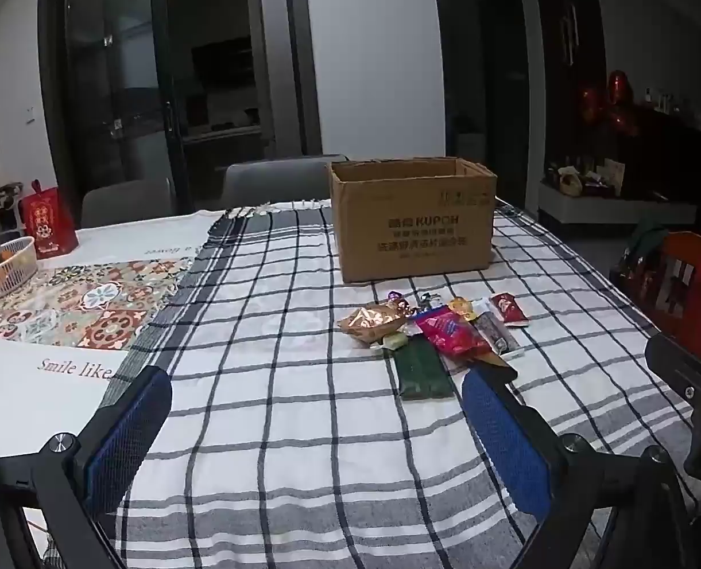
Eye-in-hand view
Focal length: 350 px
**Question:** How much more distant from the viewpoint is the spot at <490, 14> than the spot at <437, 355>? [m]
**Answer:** 2.13 metres.

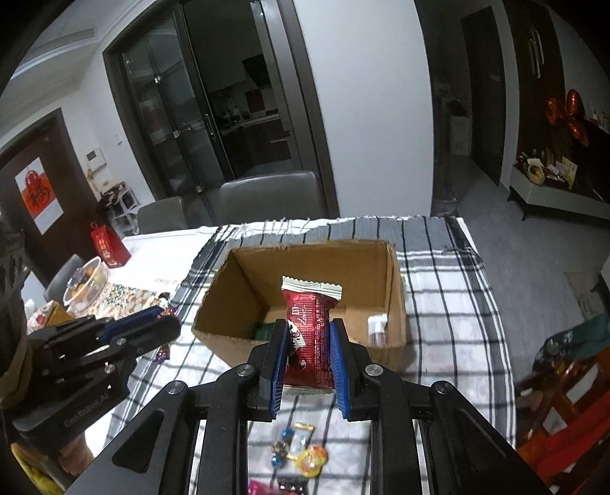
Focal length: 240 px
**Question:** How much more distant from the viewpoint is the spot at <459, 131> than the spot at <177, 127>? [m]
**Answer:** 0.97 metres.

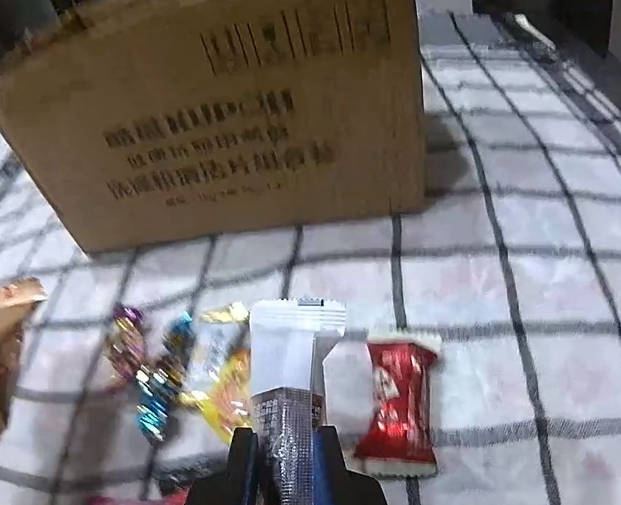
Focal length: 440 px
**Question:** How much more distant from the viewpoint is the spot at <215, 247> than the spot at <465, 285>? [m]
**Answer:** 0.05 metres.

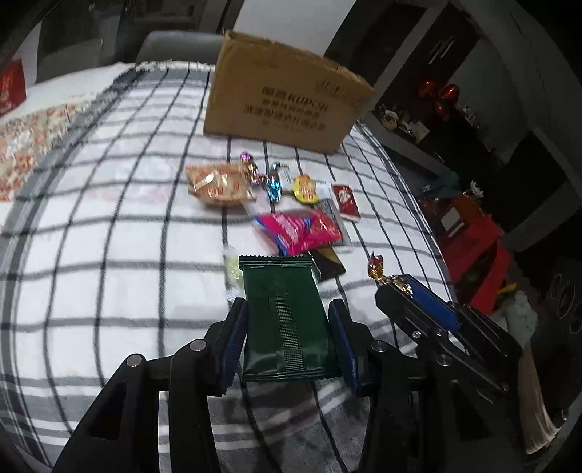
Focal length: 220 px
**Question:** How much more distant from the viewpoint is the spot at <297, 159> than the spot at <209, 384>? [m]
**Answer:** 0.27 metres.

